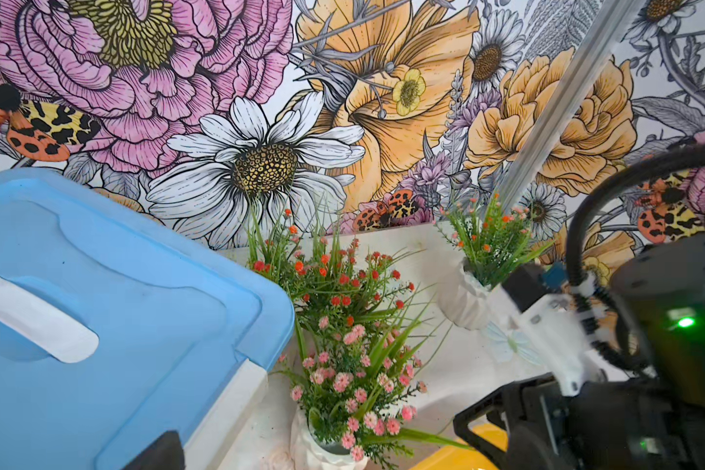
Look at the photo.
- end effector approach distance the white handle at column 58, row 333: 5in.
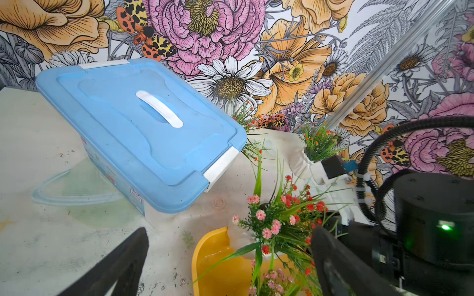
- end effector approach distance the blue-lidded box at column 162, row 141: 7in.
